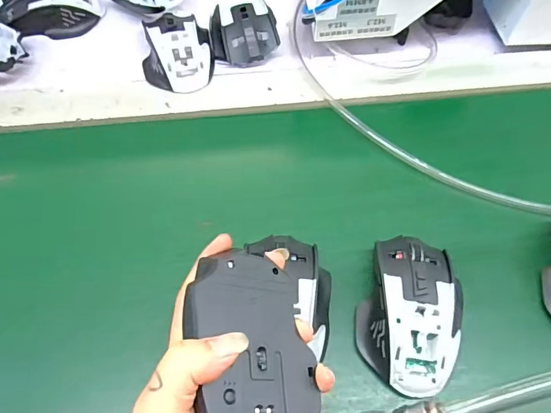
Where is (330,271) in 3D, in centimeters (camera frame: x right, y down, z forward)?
(4.6, 5.4, 38.4)

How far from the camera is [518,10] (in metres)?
0.476

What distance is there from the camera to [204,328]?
9.26 inches

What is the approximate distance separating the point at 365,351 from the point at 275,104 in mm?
255

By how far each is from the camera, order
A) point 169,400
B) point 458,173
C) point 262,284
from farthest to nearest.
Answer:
point 458,173 → point 262,284 → point 169,400

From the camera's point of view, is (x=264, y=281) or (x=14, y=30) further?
(x=14, y=30)

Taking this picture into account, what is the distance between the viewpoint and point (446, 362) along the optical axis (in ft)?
1.088

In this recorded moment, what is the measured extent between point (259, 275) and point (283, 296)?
0.019m

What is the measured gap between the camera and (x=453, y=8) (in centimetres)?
51.6

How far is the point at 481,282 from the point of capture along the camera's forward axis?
379 millimetres

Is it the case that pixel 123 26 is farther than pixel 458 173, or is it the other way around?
pixel 458 173

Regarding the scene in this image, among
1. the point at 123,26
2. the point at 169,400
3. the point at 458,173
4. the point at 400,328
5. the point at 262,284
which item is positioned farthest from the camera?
the point at 458,173

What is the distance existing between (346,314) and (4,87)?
0.405 metres

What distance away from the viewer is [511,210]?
41.2 cm

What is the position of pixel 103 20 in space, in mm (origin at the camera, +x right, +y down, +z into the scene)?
(-201, -216, 513)

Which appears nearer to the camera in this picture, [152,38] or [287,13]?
[152,38]

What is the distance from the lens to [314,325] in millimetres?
328

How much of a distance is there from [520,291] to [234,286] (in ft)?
0.828

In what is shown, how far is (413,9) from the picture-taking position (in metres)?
0.450

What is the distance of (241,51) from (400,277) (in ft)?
0.942

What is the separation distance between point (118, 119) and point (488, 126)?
1.358ft

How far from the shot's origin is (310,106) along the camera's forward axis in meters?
0.469

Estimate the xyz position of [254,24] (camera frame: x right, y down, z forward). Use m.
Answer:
(-0.022, -0.194, 0.475)
